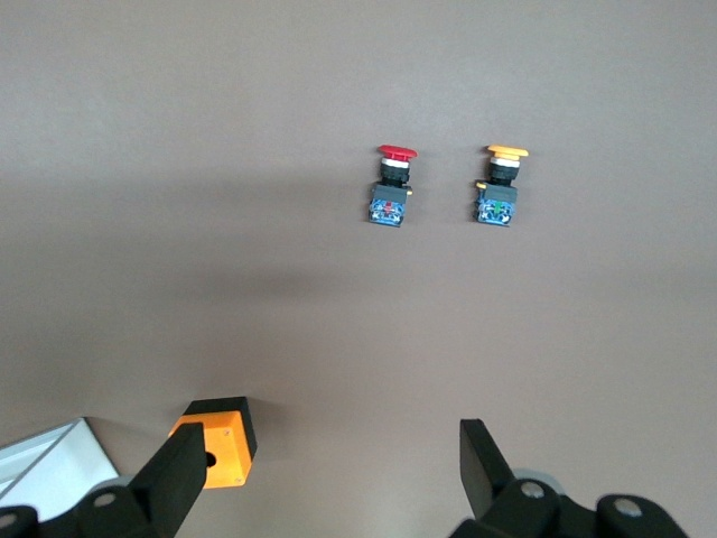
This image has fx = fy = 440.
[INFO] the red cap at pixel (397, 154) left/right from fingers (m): right: 0.05
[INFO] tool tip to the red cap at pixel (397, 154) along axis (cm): 28
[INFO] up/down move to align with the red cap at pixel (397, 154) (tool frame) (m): up: 0.14
